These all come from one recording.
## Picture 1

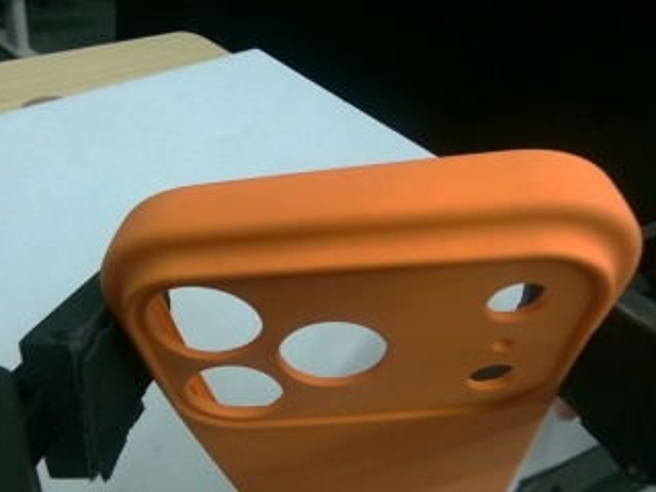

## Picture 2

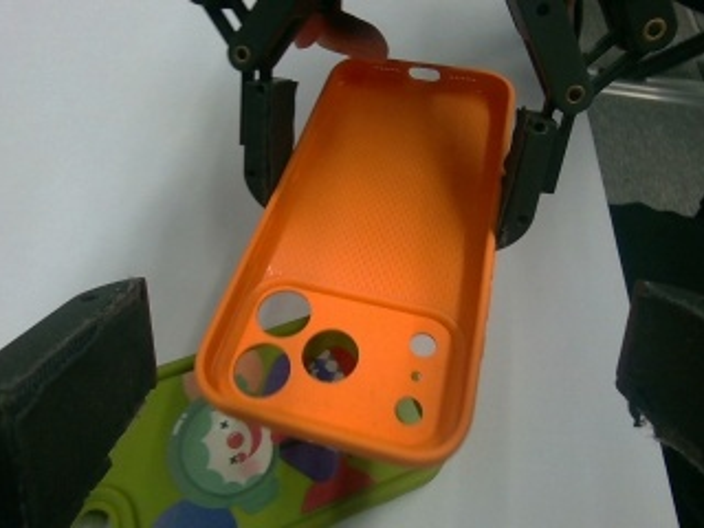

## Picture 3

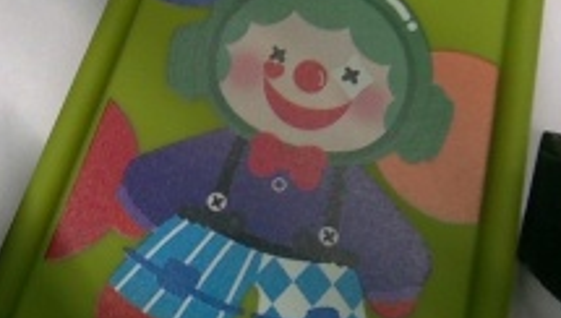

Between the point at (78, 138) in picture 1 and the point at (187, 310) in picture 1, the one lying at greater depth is the point at (78, 138) in picture 1.
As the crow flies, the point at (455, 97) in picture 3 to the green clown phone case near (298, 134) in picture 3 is 2.8 cm.
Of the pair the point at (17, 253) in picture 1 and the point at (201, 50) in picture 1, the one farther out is the point at (201, 50) in picture 1.
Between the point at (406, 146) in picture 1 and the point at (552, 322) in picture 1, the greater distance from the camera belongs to the point at (406, 146) in picture 1.
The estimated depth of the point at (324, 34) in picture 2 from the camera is 17.5 cm.
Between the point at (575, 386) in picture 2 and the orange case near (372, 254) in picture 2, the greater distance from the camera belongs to the point at (575, 386) in picture 2.
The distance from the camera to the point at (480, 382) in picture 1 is 7.8 cm.
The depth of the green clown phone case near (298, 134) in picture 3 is 9.5 cm.
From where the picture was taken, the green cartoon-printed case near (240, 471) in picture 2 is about 16.6 cm away.
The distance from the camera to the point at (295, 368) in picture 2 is 14.0 cm.
